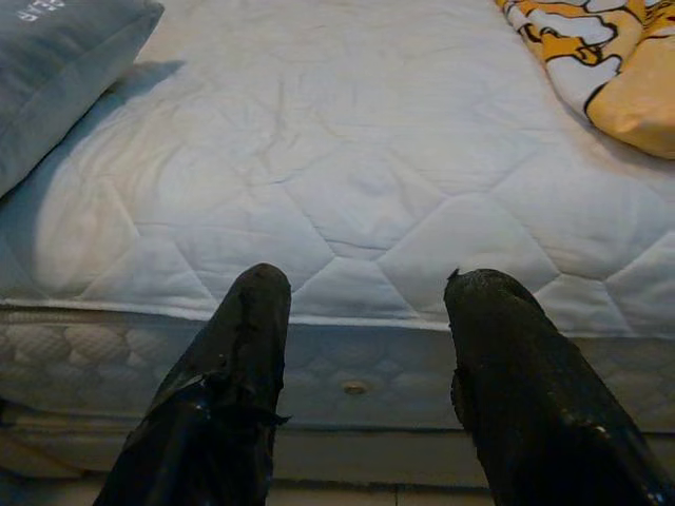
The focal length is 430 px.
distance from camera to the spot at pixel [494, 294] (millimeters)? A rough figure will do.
Approximately 85 millimetres.
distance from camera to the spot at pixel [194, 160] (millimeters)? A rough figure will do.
Approximately 450 millimetres.
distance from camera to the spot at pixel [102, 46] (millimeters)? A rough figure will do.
Approximately 507 millimetres.
